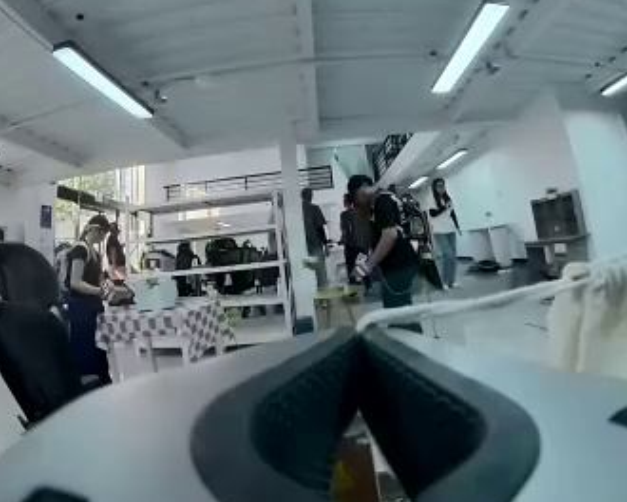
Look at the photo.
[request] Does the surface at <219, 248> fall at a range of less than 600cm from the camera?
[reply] yes
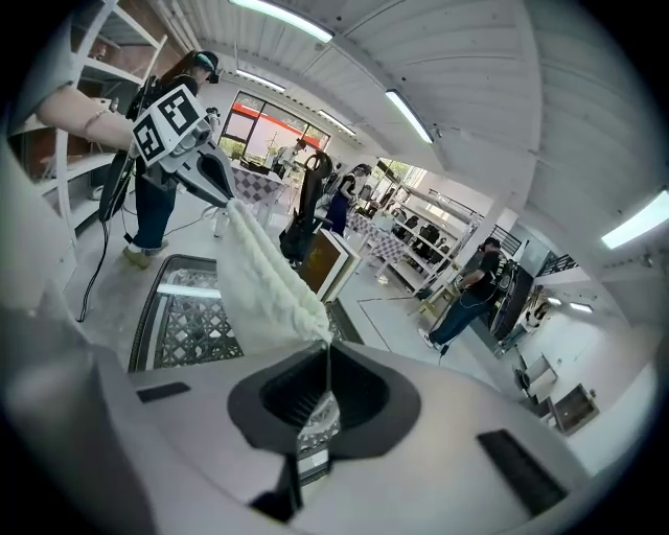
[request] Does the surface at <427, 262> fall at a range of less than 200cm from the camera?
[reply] no
